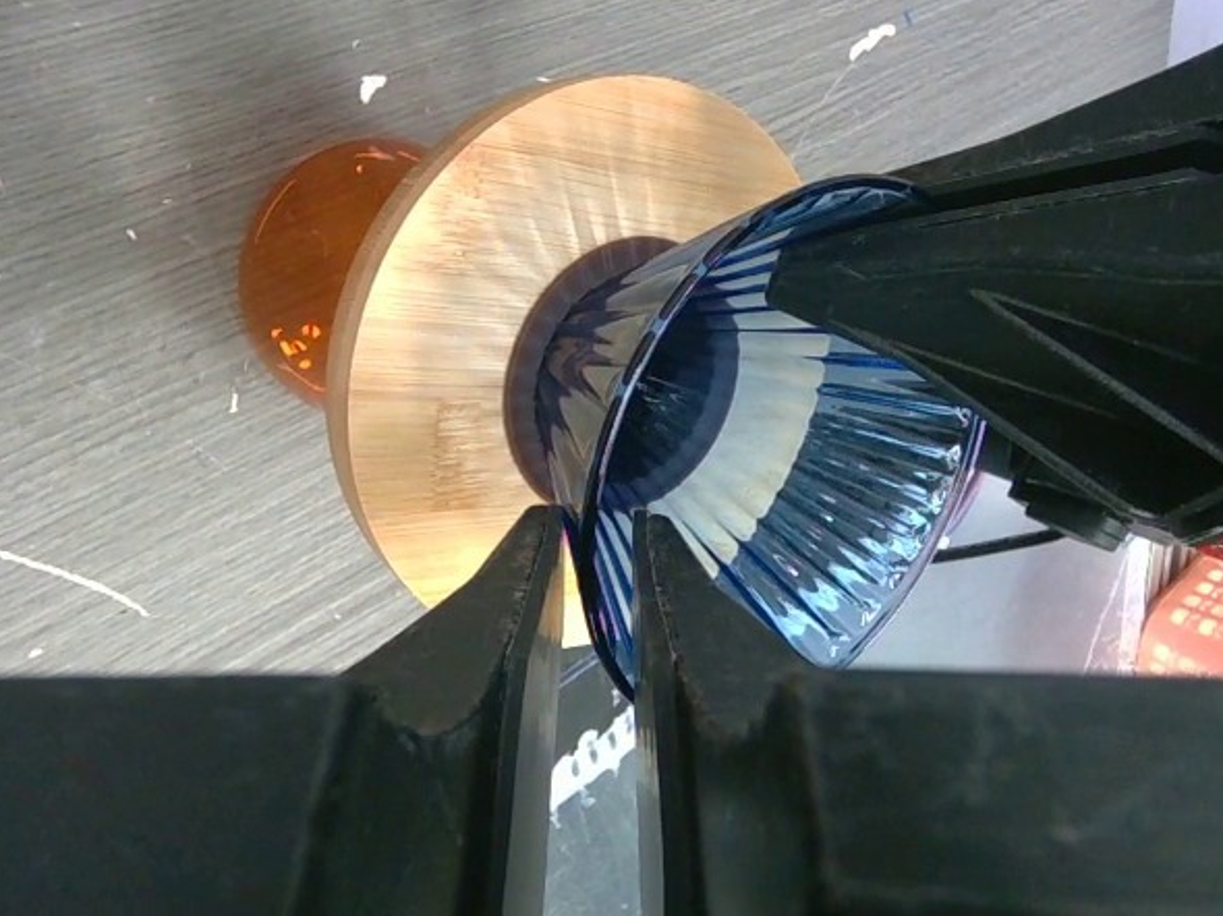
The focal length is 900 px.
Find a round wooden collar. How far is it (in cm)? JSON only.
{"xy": [450, 334], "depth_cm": 15.7}
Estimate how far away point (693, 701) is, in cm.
6.9
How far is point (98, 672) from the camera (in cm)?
27.8
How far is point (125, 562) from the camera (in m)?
0.273
